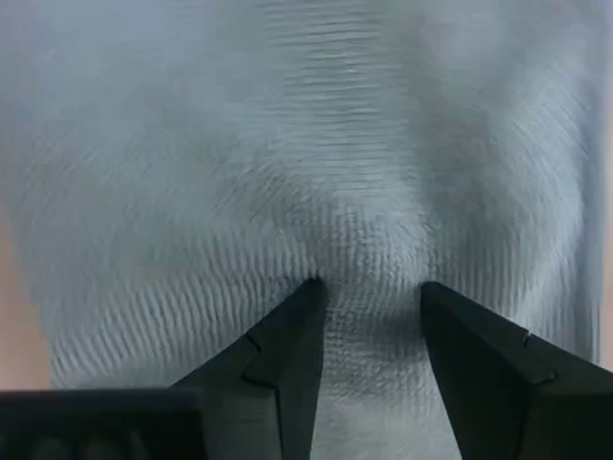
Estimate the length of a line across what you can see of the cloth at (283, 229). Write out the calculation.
True span ≈ 14.5 cm
Edges: (12, 229), (600, 229)
Apparent span = 600 − 12 = 588 px
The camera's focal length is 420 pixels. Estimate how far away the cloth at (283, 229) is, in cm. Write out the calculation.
Distance from the camera = focal length × true span ÷ apparent span = 420 × 14.5 ÷ 588 = 10.4 cm
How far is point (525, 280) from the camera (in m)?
0.11
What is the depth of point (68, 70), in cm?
9.0
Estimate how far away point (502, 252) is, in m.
0.11
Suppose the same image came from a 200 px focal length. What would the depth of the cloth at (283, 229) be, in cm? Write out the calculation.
Distance from the camera = focal length × true span ÷ apparent span = 200 × 14.5 ÷ 588 = 4.9 cm
